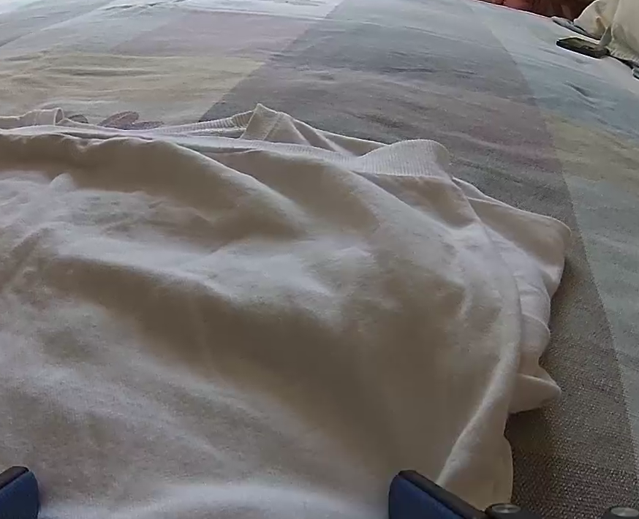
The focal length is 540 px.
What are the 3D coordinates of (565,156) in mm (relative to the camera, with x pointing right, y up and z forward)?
(183, 81, 370)

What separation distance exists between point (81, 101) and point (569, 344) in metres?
0.37

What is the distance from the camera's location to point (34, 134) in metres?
0.28

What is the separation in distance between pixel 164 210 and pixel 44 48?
0.43 meters

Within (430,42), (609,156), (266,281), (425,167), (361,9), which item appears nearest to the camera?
(266,281)

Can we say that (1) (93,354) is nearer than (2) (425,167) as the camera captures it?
Yes

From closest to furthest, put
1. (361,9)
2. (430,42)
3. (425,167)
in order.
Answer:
(425,167) < (430,42) < (361,9)

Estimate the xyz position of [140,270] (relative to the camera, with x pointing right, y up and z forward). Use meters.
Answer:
(-0.065, -0.003, 0.190)

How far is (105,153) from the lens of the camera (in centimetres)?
25.9

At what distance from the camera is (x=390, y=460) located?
0.15 meters

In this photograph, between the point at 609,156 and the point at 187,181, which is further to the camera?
the point at 609,156

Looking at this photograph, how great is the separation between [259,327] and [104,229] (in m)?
0.09

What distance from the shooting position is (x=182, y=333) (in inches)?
6.93

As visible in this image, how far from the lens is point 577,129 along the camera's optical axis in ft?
1.39

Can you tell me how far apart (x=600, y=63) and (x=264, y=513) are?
0.89 m

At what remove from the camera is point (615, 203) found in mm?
322

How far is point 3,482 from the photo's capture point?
3.91 inches

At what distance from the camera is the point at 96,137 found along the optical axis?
272mm

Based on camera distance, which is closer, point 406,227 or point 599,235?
point 406,227

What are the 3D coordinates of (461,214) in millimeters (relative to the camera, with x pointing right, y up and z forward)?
(64, 21, 237)

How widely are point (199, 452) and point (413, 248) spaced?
0.11 meters

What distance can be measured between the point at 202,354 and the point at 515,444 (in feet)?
0.35

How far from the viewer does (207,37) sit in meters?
0.55
